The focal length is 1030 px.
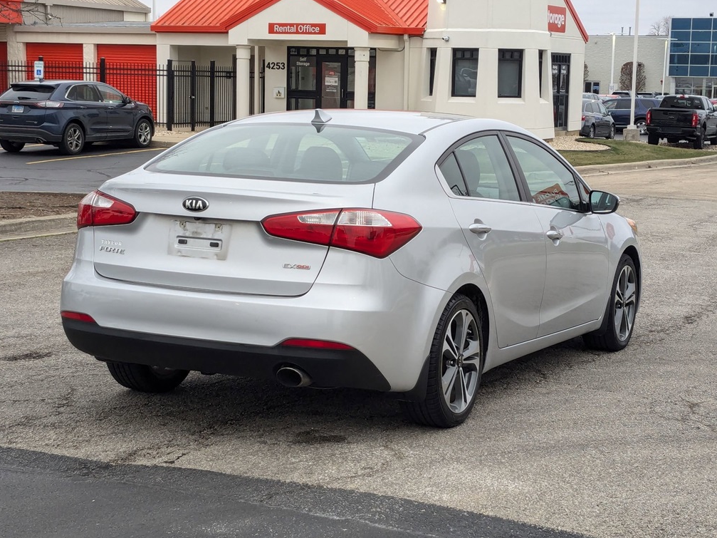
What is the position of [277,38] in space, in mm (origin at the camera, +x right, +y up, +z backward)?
(-2639, 7478, -33453)

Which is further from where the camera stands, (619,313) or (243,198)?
(619,313)

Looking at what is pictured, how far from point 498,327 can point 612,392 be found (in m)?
0.98

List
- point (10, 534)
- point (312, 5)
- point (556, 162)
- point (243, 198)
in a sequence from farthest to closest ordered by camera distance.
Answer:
point (312, 5), point (556, 162), point (243, 198), point (10, 534)

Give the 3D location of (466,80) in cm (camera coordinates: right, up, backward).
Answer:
(351, 616, -3362)

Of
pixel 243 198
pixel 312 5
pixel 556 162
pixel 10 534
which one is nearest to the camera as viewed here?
pixel 10 534

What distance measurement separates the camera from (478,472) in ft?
15.1

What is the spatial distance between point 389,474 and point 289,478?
0.44m

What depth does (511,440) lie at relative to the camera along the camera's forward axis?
5100 millimetres

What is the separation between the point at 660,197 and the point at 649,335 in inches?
465

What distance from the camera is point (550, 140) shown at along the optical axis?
115 ft

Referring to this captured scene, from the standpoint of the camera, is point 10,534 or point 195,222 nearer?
point 10,534

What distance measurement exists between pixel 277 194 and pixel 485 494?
5.30ft

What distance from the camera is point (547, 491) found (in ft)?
14.4

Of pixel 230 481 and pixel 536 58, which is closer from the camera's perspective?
pixel 230 481

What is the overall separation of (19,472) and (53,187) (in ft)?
43.7

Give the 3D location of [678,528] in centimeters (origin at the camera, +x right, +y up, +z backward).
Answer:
(125, -102, -404)

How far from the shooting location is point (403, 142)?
533 cm

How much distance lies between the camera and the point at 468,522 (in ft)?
13.2

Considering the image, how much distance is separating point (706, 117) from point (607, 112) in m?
4.57

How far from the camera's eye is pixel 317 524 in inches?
156

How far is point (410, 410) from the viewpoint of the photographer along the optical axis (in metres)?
5.13

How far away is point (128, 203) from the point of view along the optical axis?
16.2 feet
